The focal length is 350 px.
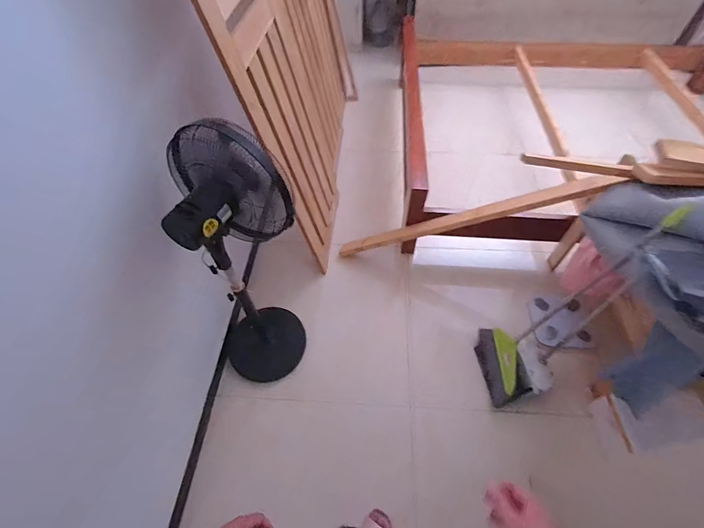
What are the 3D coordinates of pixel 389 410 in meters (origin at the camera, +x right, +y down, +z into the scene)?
(0.150, 0.575, 1.399)

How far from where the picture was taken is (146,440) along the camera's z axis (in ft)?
3.645

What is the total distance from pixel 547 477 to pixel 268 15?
174.8 cm

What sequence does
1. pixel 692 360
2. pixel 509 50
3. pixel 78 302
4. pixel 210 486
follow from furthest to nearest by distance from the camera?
pixel 509 50 → pixel 210 486 → pixel 692 360 → pixel 78 302

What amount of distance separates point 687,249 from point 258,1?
1424mm

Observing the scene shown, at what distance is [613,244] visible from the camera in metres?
0.992

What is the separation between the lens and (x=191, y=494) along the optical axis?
47.01 inches

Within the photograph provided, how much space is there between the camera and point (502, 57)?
2341mm

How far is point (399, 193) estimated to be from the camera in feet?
6.144

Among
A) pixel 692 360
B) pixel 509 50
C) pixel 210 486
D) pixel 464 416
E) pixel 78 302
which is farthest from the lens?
pixel 509 50

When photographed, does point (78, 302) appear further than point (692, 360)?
No

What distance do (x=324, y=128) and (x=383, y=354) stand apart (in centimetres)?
105.4

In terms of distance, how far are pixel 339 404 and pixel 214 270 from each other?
758mm

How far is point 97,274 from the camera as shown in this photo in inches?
32.78

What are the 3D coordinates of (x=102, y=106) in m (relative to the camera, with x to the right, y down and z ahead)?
(-0.574, -0.365, 0.806)

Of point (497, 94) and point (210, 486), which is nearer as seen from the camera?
point (210, 486)

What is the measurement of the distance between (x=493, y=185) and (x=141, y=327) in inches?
85.42

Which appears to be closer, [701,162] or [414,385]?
[701,162]

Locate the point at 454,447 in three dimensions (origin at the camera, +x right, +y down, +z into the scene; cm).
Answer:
(38.5, 68.2, 132.5)

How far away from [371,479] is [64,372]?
103.6 centimetres

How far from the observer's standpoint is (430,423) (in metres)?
1.373

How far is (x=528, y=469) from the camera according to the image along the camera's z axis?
121.0cm

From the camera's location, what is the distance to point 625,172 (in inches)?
38.77
